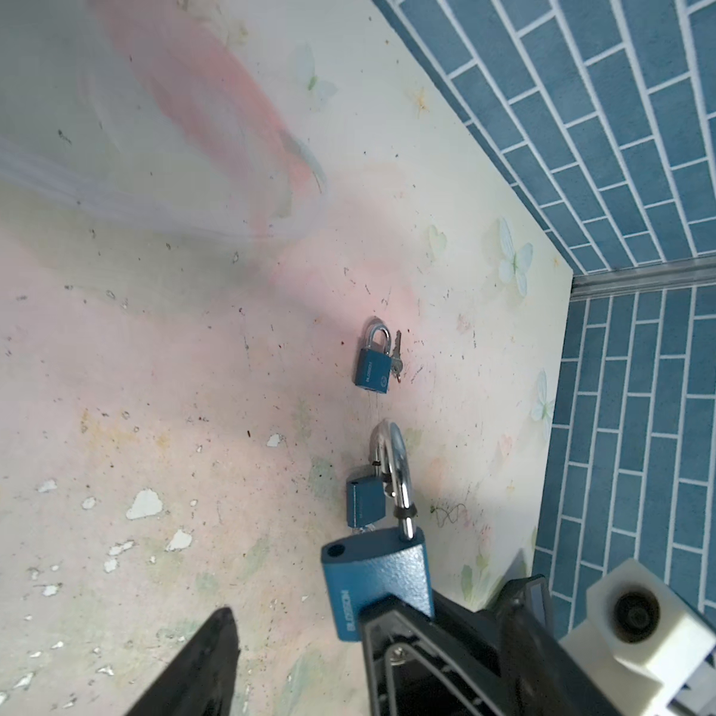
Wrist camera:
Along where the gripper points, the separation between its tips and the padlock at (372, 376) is 0.288 metres.
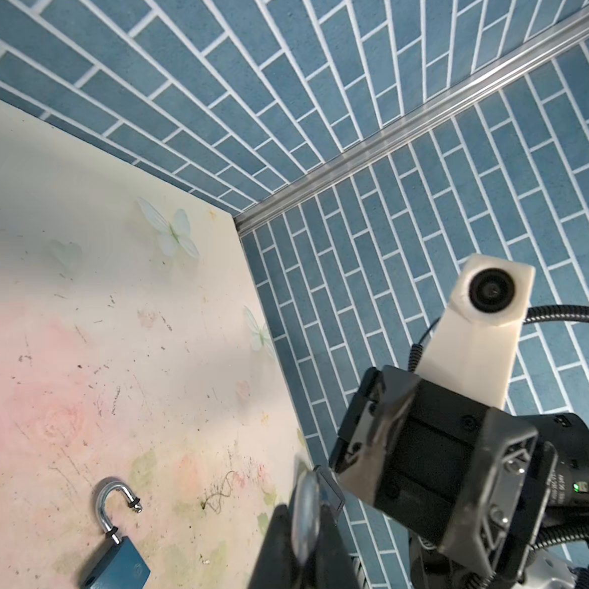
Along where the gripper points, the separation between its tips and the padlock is 0.098 metres.
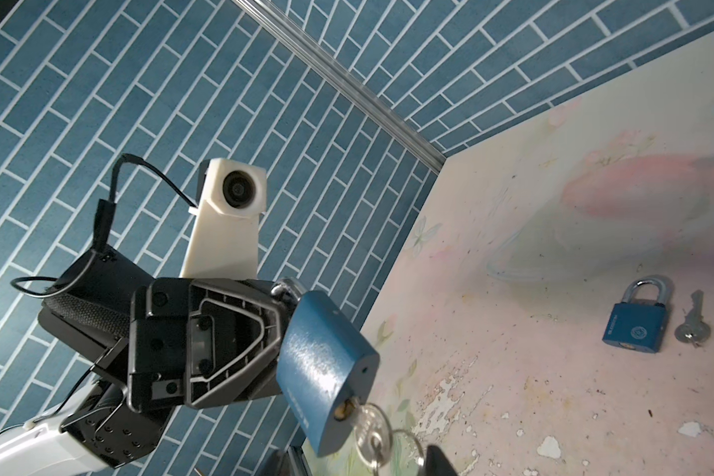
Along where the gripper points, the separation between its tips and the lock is 0.169 metres.
